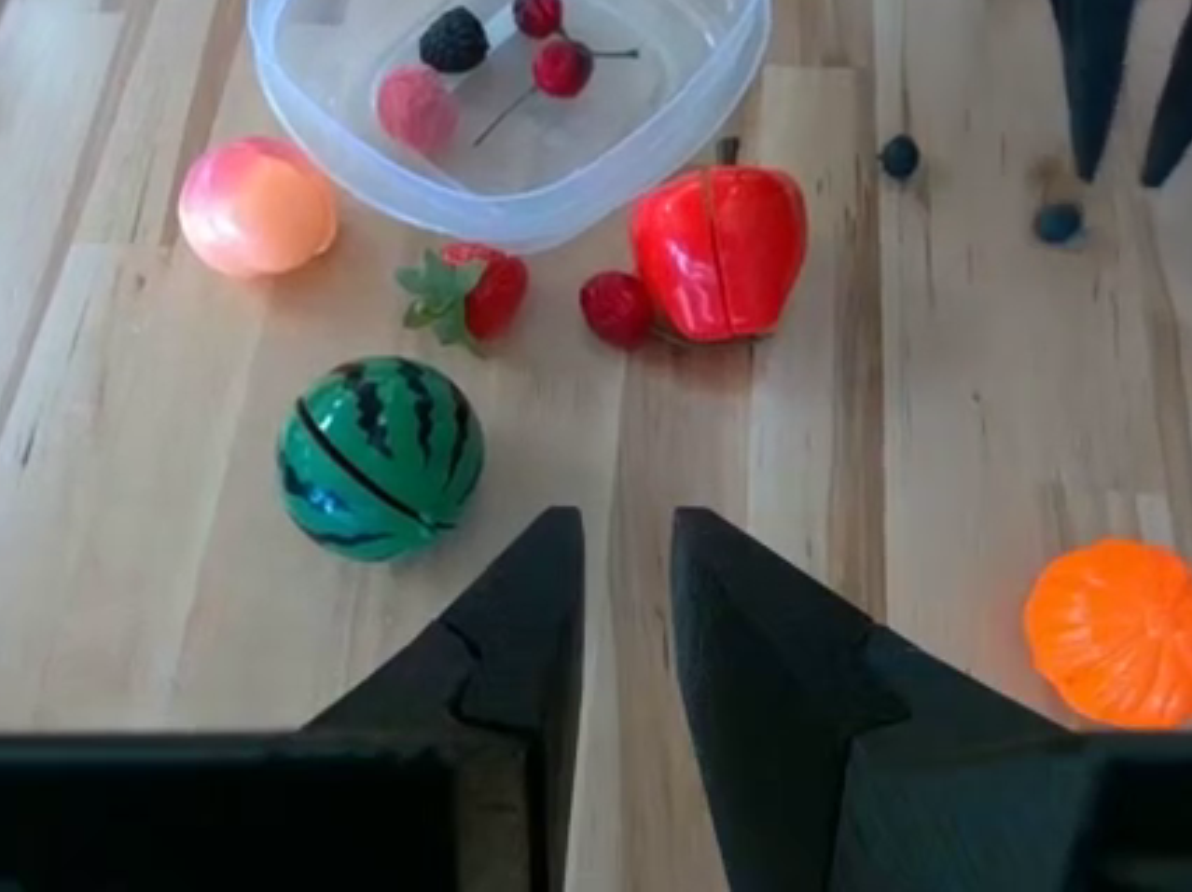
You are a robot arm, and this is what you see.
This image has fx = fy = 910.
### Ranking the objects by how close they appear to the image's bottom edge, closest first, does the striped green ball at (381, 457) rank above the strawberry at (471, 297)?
yes

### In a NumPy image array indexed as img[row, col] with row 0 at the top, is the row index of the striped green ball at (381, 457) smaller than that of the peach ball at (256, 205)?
no

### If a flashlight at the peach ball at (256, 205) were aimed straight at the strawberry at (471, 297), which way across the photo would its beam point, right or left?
right

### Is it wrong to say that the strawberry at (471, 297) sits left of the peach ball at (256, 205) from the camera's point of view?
yes

